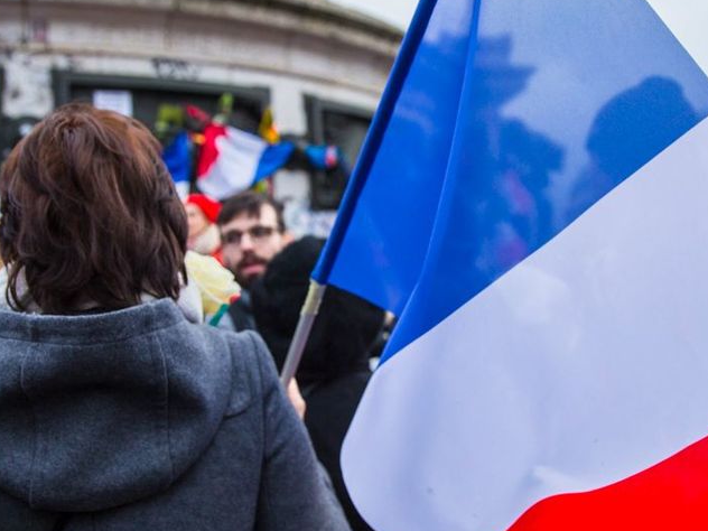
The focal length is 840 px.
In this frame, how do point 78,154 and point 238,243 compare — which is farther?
point 238,243

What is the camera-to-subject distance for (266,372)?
146 centimetres

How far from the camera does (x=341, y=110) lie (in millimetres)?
7676

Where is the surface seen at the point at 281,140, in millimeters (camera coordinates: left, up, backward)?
(602, 1050, -7075)

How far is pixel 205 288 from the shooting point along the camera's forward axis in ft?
6.36

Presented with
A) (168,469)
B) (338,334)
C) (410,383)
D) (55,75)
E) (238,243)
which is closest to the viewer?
(168,469)

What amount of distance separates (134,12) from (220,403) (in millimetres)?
6012

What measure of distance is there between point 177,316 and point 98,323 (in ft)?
0.40

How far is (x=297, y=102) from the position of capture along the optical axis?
7.42 metres

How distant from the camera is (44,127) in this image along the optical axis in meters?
1.41

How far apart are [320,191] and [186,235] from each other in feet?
19.1

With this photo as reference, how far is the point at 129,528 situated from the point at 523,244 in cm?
88

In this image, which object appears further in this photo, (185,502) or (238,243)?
(238,243)

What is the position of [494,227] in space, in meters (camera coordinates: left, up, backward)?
(-0.28, 0.07, -1.66)

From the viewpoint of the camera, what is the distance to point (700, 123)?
1618 mm

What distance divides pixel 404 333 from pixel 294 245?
858 mm

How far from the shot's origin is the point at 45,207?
1330 mm

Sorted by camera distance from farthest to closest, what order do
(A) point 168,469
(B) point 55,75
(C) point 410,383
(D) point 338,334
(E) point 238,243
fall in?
(B) point 55,75 → (E) point 238,243 → (D) point 338,334 → (C) point 410,383 → (A) point 168,469

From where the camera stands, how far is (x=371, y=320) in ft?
7.58

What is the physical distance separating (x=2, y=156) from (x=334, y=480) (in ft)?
16.1

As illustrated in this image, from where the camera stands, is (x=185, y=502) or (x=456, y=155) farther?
(x=456, y=155)

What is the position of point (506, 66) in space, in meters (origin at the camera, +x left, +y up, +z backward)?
(-0.31, 0.40, -1.66)

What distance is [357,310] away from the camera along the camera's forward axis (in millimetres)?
2280
